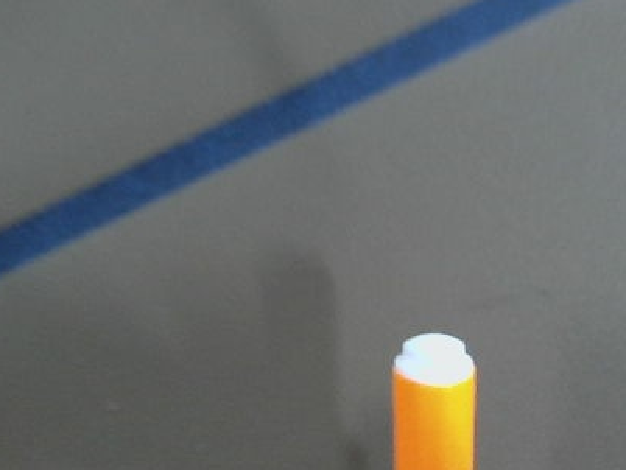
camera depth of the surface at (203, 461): 7.4 inches
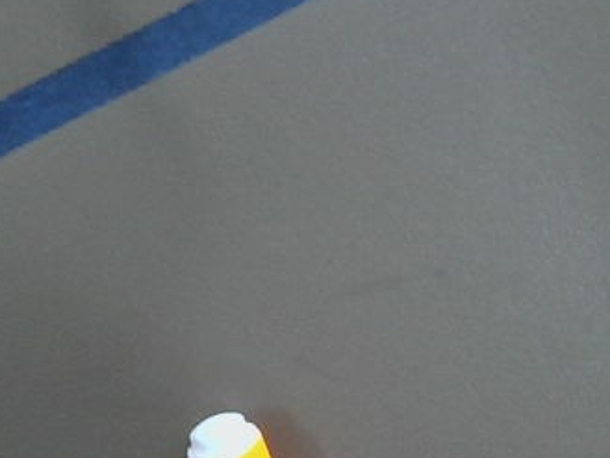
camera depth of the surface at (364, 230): 7.1 inches
